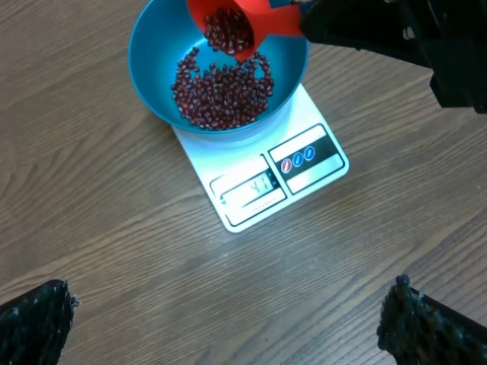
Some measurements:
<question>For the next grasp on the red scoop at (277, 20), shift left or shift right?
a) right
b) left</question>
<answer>a) right</answer>
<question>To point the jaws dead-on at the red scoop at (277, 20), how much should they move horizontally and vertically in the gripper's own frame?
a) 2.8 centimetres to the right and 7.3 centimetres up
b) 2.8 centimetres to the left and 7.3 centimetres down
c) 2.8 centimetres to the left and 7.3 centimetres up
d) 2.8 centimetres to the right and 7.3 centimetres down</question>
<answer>a) 2.8 centimetres to the right and 7.3 centimetres up</answer>
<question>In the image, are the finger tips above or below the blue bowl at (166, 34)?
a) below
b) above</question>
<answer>a) below</answer>
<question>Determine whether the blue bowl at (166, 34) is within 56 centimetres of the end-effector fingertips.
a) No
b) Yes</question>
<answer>b) Yes</answer>
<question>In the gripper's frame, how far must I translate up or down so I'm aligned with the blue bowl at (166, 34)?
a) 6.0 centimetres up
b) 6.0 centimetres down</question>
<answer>a) 6.0 centimetres up</answer>
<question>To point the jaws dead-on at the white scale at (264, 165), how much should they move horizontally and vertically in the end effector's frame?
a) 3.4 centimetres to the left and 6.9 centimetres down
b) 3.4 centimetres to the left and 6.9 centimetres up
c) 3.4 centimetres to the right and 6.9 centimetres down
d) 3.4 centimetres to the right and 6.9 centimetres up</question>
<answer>c) 3.4 centimetres to the right and 6.9 centimetres down</answer>
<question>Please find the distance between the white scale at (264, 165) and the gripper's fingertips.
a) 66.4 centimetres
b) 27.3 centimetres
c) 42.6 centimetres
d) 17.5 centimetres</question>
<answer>b) 27.3 centimetres</answer>
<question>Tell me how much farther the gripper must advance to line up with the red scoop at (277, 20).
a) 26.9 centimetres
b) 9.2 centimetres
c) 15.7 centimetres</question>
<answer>c) 15.7 centimetres</answer>
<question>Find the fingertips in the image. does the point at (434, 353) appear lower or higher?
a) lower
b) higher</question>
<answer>a) lower</answer>
